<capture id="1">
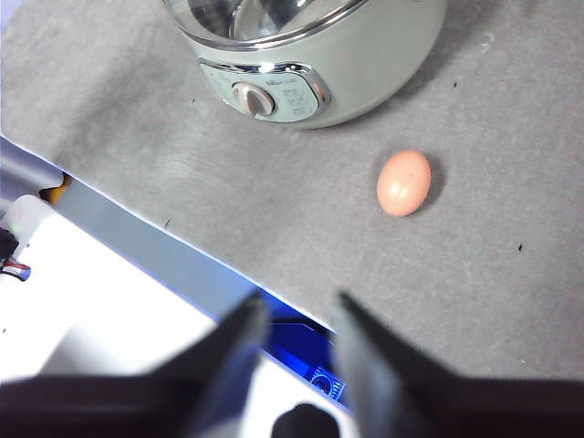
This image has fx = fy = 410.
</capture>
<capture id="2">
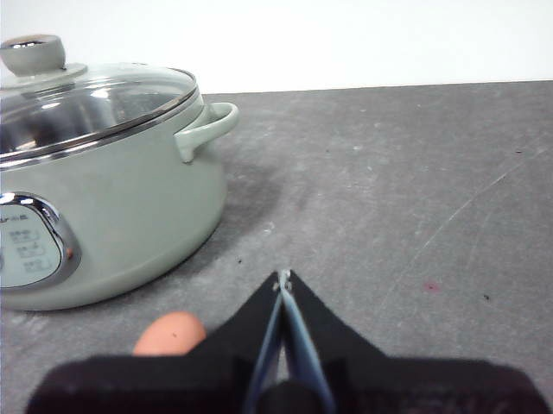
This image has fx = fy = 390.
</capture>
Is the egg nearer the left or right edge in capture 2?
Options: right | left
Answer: left
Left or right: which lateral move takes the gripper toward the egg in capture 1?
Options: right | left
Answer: right
